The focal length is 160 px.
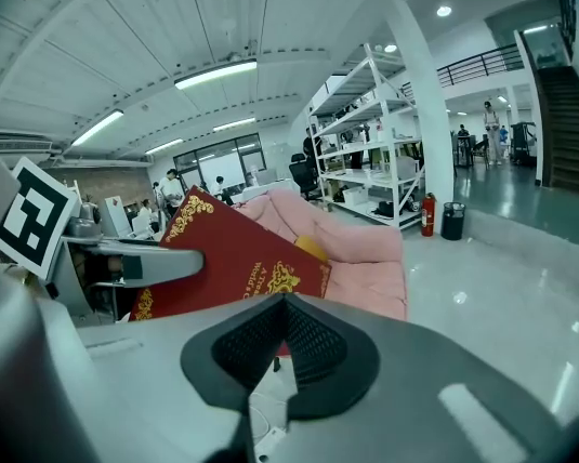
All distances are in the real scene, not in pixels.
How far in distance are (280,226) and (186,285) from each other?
2.224 ft

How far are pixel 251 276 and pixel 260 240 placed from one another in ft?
0.157

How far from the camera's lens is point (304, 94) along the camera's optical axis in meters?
3.338

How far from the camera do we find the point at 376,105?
1196mm

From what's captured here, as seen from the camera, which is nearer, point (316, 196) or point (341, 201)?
point (341, 201)

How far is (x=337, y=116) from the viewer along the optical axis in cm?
267.7

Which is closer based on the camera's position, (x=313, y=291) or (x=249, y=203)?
(x=313, y=291)

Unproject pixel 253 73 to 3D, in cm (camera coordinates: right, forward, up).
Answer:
(-66.0, 214.3, 285.0)

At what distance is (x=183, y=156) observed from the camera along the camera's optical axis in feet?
14.315

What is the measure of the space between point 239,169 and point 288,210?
4506 millimetres

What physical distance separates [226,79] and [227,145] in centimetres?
247.8

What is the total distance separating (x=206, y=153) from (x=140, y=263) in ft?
18.307

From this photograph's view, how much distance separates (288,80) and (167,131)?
3366 millimetres

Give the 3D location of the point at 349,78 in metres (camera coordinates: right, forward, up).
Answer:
(0.665, 1.295, 1.672)

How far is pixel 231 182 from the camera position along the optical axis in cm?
472.7

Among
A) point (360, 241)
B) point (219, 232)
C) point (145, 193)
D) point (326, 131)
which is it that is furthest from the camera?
point (145, 193)

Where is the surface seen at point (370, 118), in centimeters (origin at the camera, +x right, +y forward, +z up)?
(114.0, 181.9, 155.1)

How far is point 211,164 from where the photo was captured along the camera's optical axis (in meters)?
4.504

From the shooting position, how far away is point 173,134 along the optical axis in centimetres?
350.3

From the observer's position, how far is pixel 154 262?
0.113 meters

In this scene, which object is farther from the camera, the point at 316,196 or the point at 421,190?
the point at 316,196

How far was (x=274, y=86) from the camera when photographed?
2.820 metres

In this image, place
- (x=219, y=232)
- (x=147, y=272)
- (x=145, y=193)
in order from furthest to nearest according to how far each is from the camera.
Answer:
(x=145, y=193) → (x=219, y=232) → (x=147, y=272)
